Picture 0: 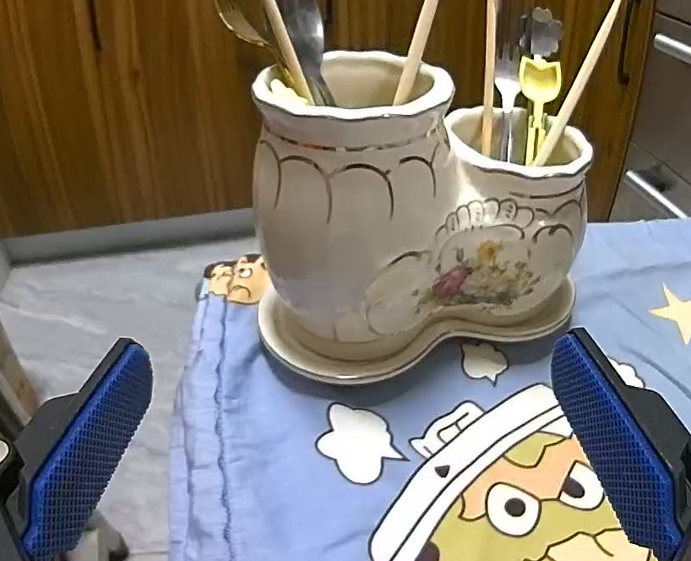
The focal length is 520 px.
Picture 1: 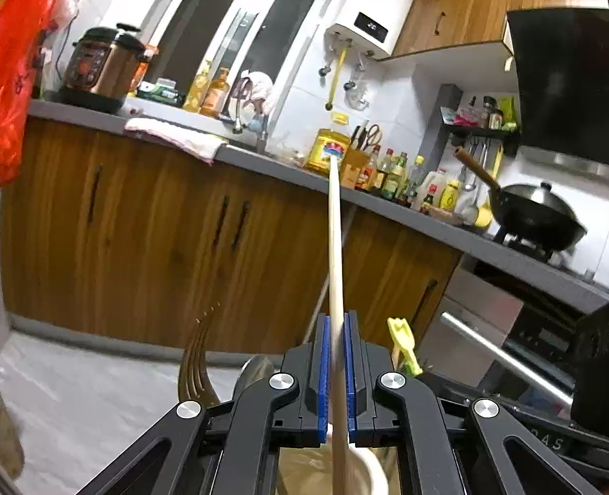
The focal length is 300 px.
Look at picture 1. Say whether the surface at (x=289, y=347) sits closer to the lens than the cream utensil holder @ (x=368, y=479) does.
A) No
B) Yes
A) No
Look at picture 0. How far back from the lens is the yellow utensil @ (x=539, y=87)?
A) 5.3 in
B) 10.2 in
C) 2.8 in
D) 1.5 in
B) 10.2 in
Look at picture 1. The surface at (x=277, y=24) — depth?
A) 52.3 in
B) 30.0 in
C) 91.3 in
A) 52.3 in
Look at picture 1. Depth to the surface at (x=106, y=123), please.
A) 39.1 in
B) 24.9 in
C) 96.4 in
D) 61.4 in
B) 24.9 in
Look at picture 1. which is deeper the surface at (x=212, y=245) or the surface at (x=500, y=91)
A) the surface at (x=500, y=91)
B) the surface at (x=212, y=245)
A) the surface at (x=500, y=91)
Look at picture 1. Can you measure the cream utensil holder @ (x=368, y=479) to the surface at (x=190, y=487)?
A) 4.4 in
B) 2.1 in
A) 4.4 in
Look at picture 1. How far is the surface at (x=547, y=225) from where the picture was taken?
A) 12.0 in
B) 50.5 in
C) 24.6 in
C) 24.6 in
